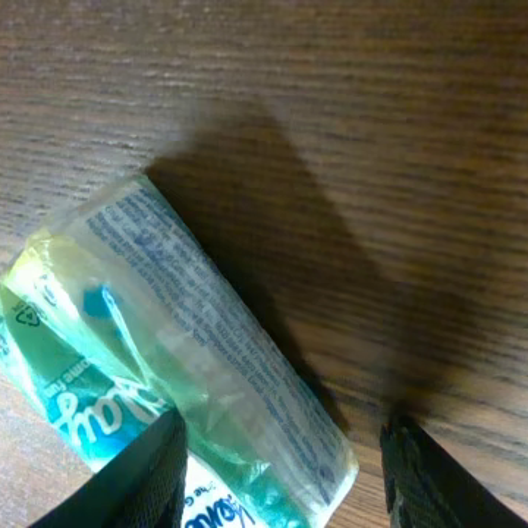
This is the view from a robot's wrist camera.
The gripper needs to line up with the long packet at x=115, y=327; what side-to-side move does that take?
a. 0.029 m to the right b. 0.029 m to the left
b

